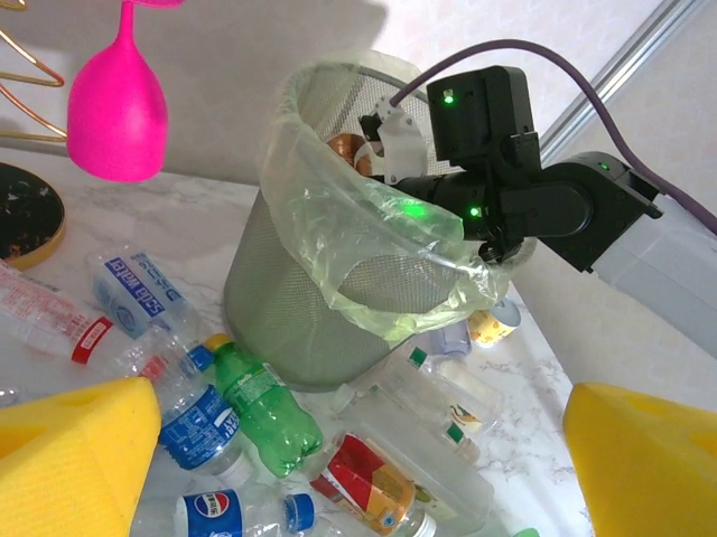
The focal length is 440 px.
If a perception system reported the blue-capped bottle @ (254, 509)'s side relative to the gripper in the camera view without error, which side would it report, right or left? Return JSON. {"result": "left"}
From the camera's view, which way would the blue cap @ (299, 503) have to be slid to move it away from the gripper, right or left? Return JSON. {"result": "left"}
